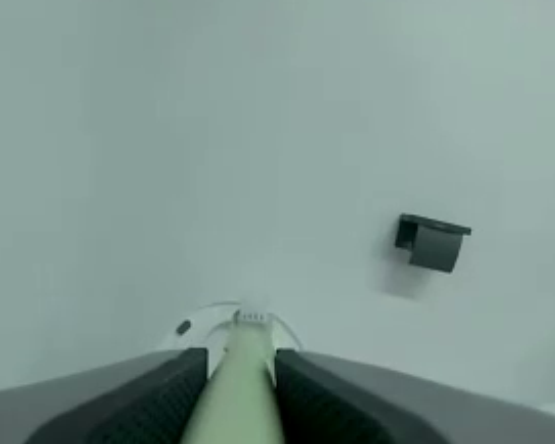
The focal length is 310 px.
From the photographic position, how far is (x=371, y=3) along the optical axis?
2.684 feet

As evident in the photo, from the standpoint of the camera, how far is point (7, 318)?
26.63 inches

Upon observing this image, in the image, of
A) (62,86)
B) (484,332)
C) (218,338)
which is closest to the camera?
(218,338)

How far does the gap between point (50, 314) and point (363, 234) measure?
1023 millimetres

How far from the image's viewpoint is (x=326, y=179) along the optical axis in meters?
0.853

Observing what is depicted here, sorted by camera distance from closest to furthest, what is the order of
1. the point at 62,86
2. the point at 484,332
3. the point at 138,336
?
1. the point at 62,86
2. the point at 484,332
3. the point at 138,336

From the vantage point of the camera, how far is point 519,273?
80.3 centimetres

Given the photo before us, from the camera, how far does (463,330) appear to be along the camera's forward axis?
2.707ft

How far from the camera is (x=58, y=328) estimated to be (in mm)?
903

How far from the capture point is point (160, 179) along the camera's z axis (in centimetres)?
90.2

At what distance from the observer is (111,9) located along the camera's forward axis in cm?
79.0

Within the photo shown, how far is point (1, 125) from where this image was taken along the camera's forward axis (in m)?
0.547

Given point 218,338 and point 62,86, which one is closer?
point 218,338

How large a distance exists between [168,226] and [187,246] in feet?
0.283

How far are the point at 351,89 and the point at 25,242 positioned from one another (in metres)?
1.034

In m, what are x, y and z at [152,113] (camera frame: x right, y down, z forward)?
(-0.397, -0.347, 0.899)

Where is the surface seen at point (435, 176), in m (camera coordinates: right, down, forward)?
(0.442, -0.120, 0.822)

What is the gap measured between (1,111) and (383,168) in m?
1.000

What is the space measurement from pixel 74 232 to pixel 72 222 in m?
0.042

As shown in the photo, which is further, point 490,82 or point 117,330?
point 117,330

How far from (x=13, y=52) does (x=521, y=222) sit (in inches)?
56.20

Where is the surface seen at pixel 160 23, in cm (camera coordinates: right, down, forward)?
(-38.9, -68.1, 88.6)
